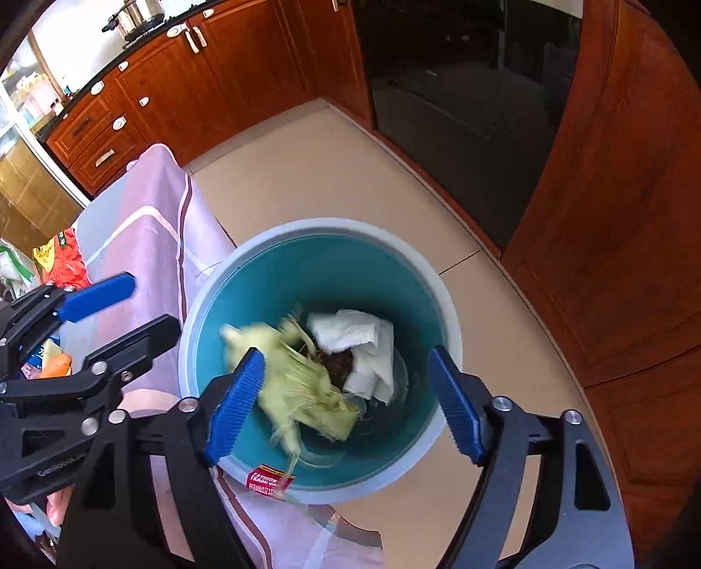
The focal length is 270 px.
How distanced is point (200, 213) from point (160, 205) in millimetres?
103

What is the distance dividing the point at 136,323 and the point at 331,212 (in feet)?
2.328

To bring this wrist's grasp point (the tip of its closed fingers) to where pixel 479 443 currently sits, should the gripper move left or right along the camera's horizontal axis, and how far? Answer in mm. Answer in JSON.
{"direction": "right", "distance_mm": 37}

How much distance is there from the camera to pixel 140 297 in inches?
7.00

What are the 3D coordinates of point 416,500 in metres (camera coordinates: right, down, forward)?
(0.153, 0.482, 0.433)

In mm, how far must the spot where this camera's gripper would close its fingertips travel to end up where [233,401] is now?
64

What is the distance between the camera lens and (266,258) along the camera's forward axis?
0.830 ft

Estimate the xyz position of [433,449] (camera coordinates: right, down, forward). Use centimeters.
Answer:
(18.9, 36.3, 48.1)

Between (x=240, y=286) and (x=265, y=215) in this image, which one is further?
(x=265, y=215)

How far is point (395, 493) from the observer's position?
451 mm

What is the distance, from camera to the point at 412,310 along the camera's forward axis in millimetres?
249

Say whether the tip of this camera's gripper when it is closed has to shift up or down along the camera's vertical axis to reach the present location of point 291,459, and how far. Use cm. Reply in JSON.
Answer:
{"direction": "down", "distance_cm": 12.2}

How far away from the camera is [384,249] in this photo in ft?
0.723

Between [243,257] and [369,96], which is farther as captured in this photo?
[369,96]

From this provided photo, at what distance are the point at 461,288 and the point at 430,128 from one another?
399mm

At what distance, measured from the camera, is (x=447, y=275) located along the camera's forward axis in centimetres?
65.3

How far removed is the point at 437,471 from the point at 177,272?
0.606 meters

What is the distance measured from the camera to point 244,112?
3.201 ft

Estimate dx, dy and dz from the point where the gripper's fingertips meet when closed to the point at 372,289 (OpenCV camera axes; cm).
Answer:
(2.6, -2.9, 16.4)

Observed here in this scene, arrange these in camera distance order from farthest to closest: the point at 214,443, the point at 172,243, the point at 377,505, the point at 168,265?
the point at 377,505, the point at 172,243, the point at 168,265, the point at 214,443

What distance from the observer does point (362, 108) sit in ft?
2.564

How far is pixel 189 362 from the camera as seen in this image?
0.650ft

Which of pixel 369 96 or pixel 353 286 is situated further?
pixel 369 96

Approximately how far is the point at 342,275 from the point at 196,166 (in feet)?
3.923

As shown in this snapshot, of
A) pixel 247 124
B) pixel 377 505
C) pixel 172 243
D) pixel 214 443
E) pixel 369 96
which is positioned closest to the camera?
pixel 214 443

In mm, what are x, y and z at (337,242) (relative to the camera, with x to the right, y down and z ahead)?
(-9, -37, 245)

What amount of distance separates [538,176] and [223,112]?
1194mm
